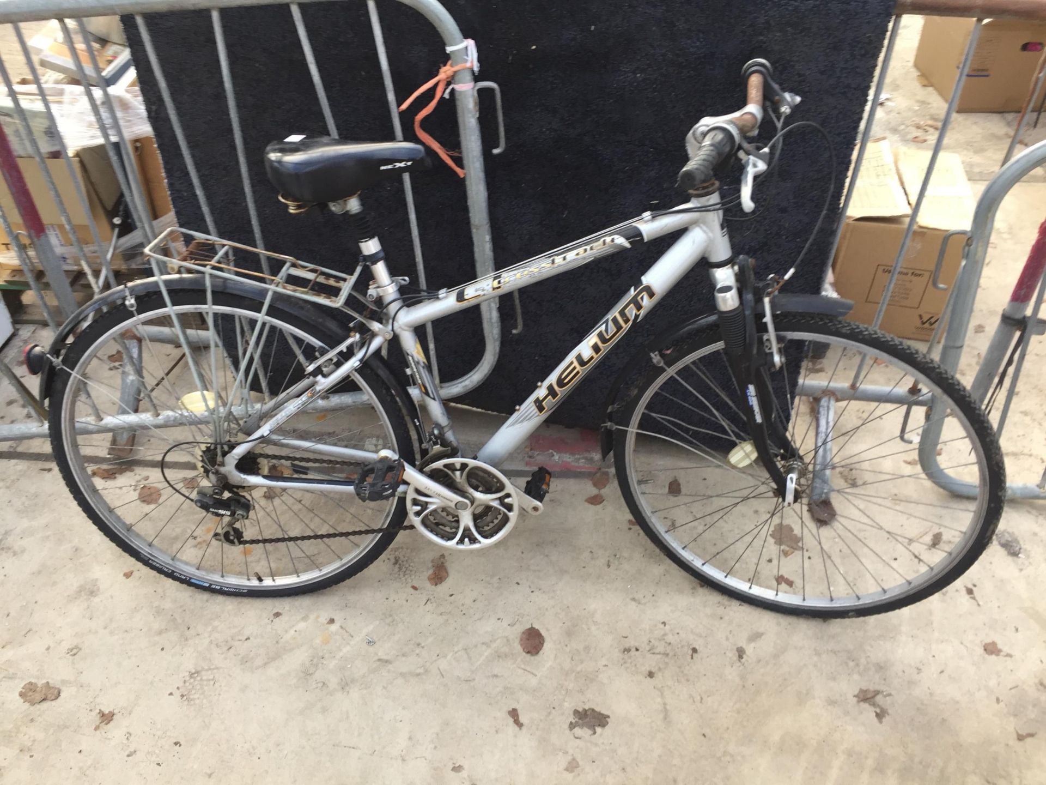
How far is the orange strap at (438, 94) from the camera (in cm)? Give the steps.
Edge pixels: (466, 62), (461, 177)
Actual size ≈ 28.9 cm
Size in pixels = √((466 − 461)² + (177 − 62)²) = 115 px
Focal length ≈ 750 px
Depth = focal length × actual size ÷ size in pixels = 750 × 28.9 ÷ 115 = 188.5 cm
